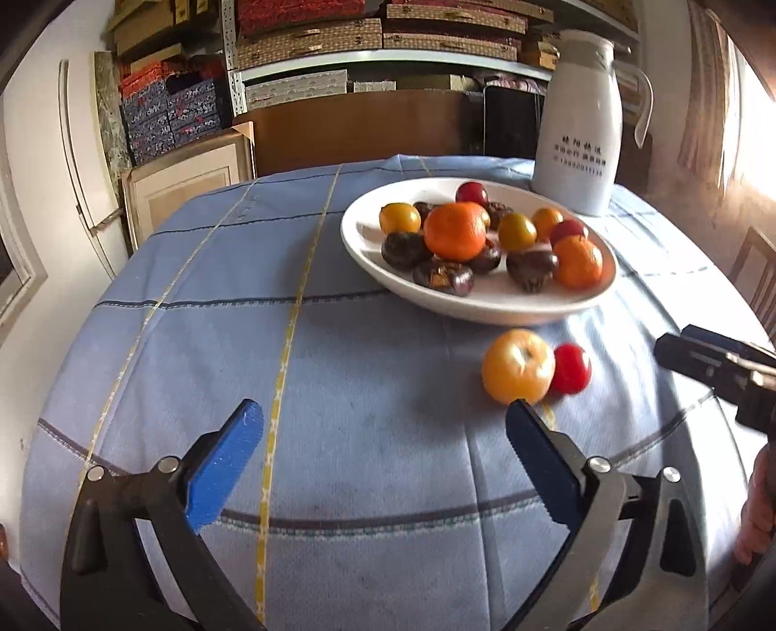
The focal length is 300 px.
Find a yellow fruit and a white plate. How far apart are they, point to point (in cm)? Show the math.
Yellow fruit: pixel (397, 218), depth ~ 25.2 cm
White plate: pixel (489, 309), depth ~ 16.1 cm
Difference across the image ~ 9.6 cm
Depth difference = 25.2 - 16.1 = 9.1 cm
Distance = sqrt(difference across the image**2 + depth difference**2) = sqrt(9.6**2 + 9.1**2) = 13.2 cm
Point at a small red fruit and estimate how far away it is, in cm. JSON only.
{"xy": [572, 362], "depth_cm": 14.6}
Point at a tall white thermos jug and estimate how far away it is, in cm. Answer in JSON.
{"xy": [580, 134], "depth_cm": 28.8}
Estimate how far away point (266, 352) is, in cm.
19.3
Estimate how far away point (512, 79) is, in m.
0.855
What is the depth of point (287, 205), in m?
0.384
